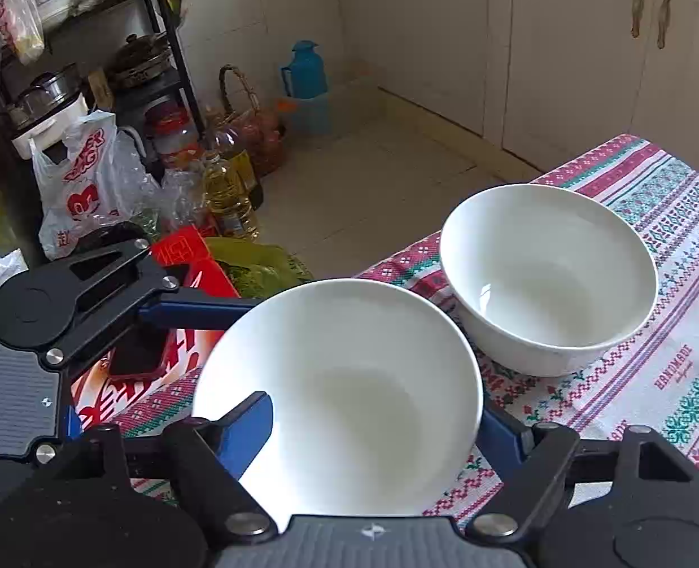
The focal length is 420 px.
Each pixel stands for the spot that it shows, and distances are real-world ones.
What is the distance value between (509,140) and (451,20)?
401mm

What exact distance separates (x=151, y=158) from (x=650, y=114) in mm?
1372

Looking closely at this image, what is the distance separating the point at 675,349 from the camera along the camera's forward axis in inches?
7.47

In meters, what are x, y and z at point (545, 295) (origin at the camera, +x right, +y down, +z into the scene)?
(0.117, 0.006, 0.231)

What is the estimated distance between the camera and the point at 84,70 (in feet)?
3.249

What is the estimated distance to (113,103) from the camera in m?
1.086

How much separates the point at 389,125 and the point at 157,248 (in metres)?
1.189

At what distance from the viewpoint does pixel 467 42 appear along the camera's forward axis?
1.033m

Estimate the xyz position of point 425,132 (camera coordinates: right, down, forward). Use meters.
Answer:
(0.266, -0.547, 1.426)

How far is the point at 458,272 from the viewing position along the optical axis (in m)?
0.202

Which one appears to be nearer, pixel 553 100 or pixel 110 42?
pixel 553 100

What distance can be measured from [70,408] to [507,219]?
0.229m

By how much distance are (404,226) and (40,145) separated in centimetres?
104.5

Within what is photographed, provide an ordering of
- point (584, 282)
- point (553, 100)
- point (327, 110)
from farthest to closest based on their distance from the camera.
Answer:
point (327, 110)
point (553, 100)
point (584, 282)

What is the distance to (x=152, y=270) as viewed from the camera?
181mm

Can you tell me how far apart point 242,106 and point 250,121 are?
0.569 ft

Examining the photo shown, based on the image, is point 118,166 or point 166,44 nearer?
point 118,166

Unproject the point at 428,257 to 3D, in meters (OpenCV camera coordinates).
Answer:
(0.050, -0.017, 0.266)

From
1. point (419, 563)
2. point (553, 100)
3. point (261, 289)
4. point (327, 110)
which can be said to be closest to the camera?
point (419, 563)

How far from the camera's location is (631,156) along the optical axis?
32.2 cm

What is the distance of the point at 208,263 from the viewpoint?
1.648 ft

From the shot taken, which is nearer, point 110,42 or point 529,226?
point 529,226

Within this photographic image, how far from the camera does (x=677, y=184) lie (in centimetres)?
29.0
